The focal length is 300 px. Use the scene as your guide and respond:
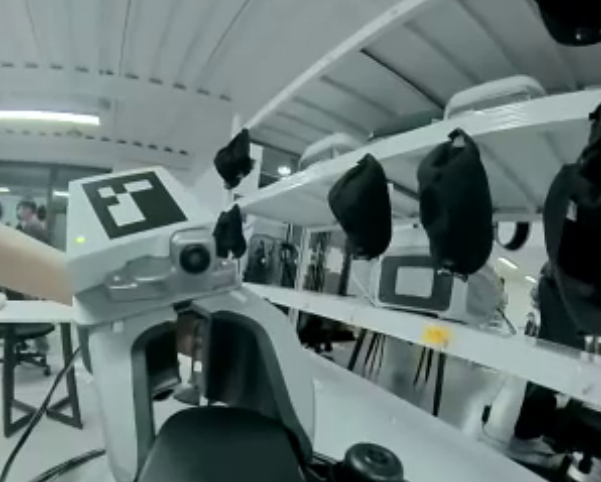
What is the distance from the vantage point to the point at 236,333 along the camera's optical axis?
172mm

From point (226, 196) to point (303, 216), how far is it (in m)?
0.45

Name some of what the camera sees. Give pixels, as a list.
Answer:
- black knob (374, 470)

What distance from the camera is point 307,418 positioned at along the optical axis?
0.12 meters

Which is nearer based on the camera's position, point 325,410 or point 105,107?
point 325,410

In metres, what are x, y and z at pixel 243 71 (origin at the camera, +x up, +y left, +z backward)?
(1.577, 0.458, -2.807)

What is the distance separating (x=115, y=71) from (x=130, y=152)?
203.5 cm

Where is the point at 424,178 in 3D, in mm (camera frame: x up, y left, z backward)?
(118, -223, -578)

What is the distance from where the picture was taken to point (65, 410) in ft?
4.60

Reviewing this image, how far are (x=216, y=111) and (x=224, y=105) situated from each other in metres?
0.11

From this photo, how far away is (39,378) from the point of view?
70.72 inches

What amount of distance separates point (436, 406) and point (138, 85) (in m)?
3.83

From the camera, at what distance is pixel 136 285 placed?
0.15 metres

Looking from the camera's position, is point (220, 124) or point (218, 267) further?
point (220, 124)

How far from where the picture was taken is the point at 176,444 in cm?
7.8

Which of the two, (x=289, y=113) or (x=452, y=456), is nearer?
(x=452, y=456)

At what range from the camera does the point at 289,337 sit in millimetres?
166

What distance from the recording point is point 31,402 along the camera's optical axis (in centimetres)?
142.1
